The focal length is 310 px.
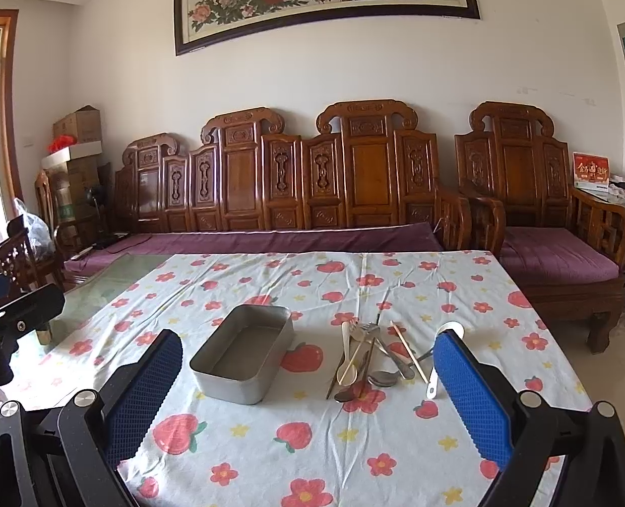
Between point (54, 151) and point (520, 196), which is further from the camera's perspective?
point (54, 151)

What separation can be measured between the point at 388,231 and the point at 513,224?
68.2cm

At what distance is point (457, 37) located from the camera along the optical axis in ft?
3.96

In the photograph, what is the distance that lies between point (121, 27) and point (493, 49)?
2477mm

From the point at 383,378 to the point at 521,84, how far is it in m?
1.68

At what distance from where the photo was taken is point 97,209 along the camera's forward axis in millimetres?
1629

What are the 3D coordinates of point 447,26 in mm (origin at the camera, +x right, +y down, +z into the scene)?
(717, -1190, 1195)

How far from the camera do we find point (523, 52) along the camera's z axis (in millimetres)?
1126

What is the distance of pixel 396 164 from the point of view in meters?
1.46

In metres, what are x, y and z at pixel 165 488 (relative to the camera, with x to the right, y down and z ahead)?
(-0.183, 0.297, 0.274)

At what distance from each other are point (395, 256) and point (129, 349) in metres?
0.75

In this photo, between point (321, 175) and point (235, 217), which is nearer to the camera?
point (321, 175)

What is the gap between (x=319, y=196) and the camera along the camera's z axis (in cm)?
157.7

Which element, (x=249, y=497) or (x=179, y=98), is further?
(x=179, y=98)

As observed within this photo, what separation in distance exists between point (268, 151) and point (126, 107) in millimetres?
1190

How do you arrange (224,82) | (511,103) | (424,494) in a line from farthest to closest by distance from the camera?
(224,82) → (511,103) → (424,494)

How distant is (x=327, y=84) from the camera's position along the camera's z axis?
1466 millimetres

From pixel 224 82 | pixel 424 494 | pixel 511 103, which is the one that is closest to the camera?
pixel 424 494

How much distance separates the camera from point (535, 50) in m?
1.10

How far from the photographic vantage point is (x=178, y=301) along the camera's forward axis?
0.74m

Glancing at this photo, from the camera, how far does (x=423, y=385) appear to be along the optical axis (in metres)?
0.43

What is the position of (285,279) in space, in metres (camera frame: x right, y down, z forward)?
(-0.072, 0.069, 0.826)

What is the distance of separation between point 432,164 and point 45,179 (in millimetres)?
2335
